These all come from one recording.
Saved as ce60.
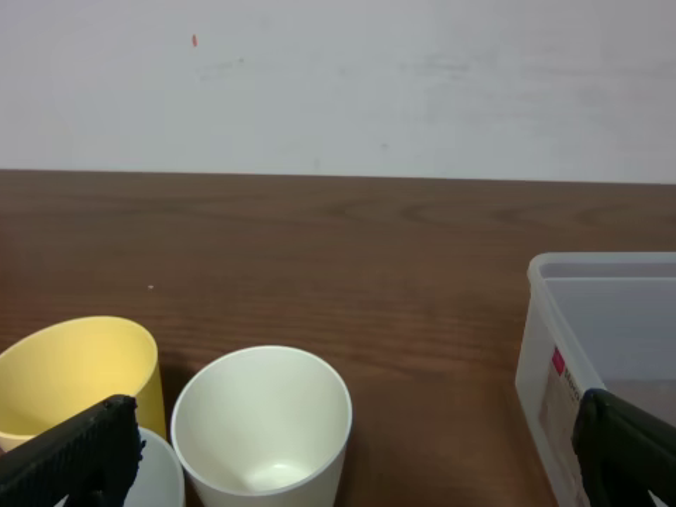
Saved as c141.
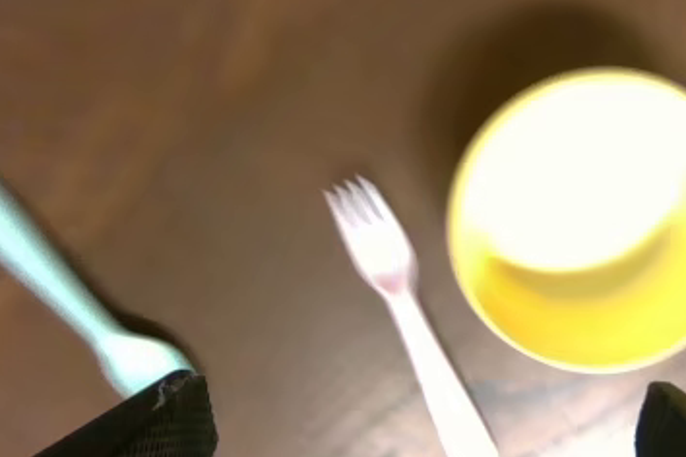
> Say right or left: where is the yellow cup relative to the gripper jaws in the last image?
right
